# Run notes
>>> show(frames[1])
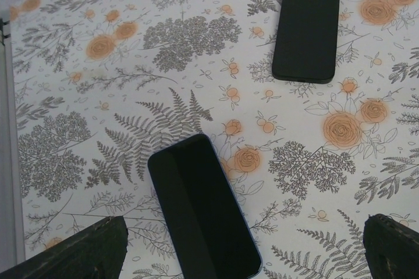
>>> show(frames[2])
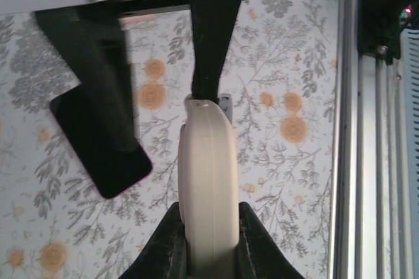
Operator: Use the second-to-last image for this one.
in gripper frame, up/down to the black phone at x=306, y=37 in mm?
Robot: Up: 54 mm
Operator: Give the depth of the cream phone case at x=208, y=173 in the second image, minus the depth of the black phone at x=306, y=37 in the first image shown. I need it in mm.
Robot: -233 mm
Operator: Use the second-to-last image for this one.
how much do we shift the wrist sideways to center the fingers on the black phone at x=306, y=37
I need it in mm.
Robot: Right: 75 mm
